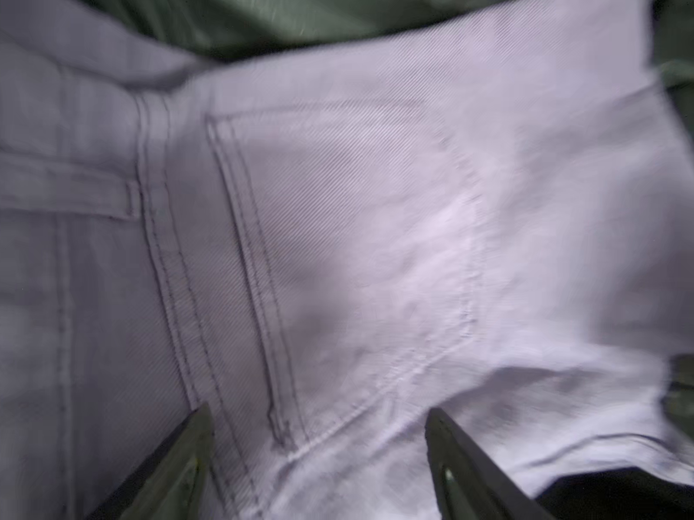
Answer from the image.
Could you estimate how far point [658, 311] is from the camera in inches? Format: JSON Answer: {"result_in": 7}
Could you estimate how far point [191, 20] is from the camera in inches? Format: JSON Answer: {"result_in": 5}
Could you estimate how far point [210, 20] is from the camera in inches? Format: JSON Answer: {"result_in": 5}
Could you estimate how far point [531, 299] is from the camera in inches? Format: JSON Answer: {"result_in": 6}
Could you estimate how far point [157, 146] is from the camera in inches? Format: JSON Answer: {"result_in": 4}
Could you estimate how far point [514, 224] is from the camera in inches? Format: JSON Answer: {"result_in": 6}
